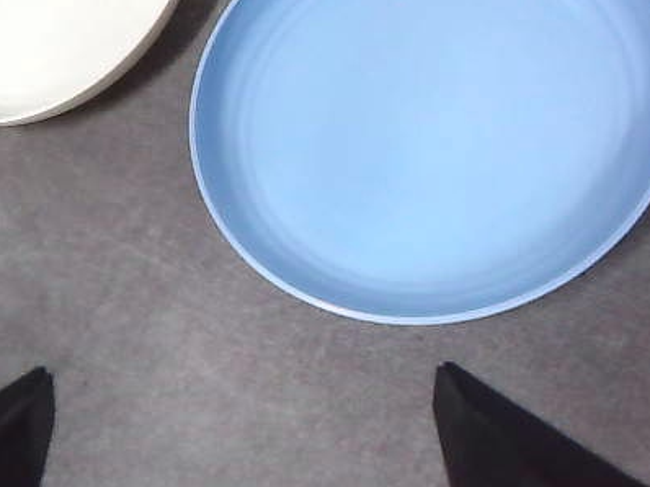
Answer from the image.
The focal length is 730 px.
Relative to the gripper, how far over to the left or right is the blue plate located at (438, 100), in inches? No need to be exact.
Right: 3 inches.
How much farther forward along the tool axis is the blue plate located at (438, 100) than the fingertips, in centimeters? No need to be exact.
22 centimeters.
